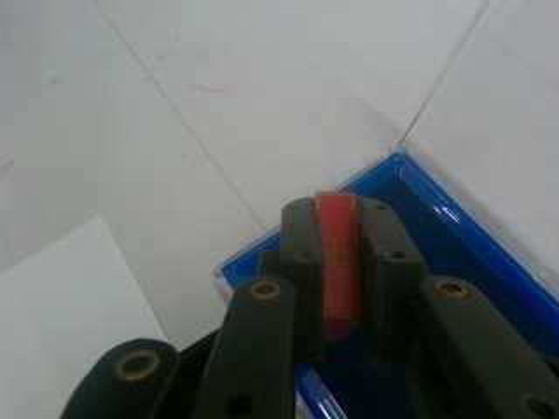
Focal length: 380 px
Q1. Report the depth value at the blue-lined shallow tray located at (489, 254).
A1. Roughly 4.9 in from the viewpoint.

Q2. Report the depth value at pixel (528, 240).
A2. Roughly 5.6 in from the viewpoint.

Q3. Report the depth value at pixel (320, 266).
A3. Roughly 3.1 in from the viewpoint.

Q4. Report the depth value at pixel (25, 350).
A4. Roughly 5.7 in from the viewpoint.

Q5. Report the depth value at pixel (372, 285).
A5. Roughly 3.1 in from the viewpoint.

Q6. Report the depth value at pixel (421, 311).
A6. Roughly 2.6 in from the viewpoint.

